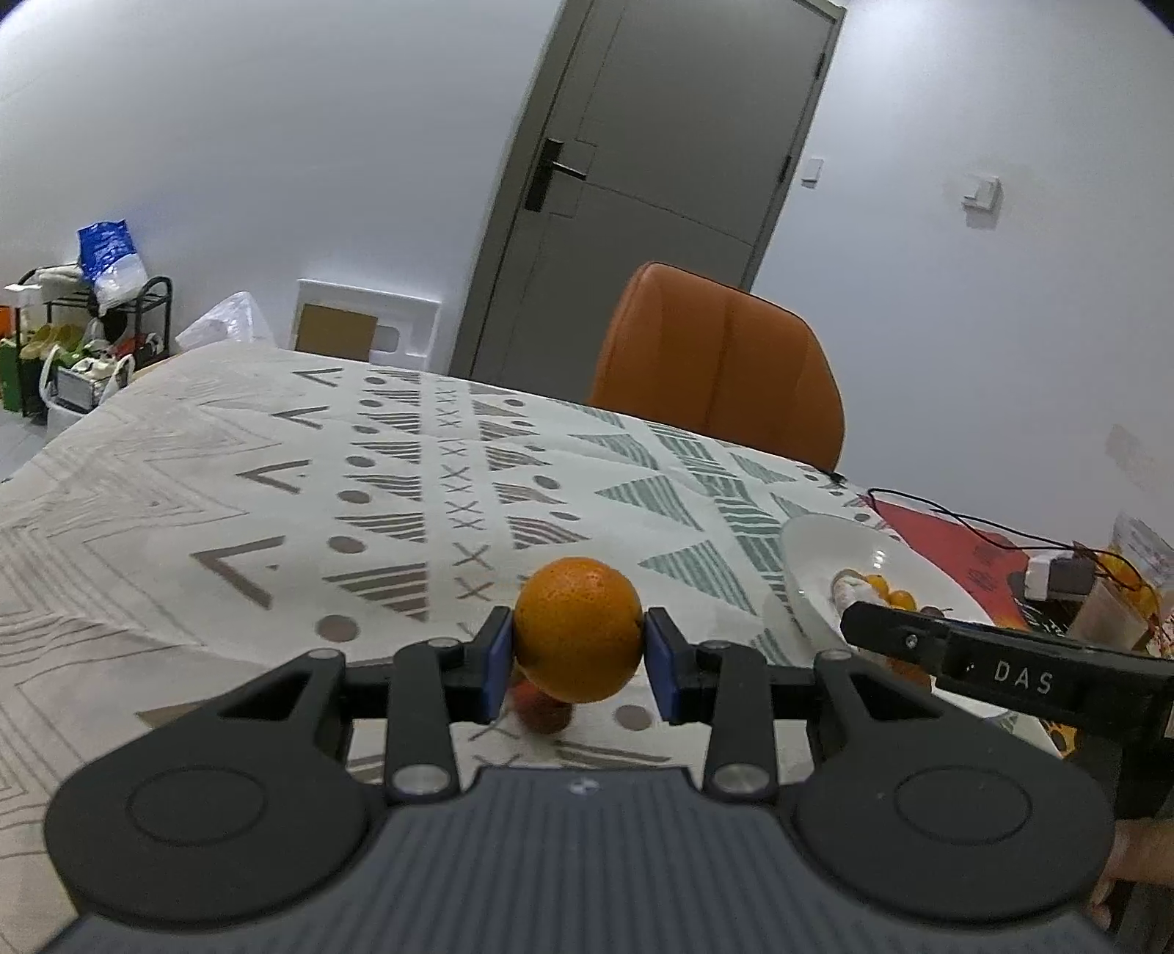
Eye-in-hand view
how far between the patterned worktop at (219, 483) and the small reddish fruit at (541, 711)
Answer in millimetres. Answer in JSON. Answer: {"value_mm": 215}
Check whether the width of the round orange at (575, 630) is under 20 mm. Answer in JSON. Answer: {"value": false}
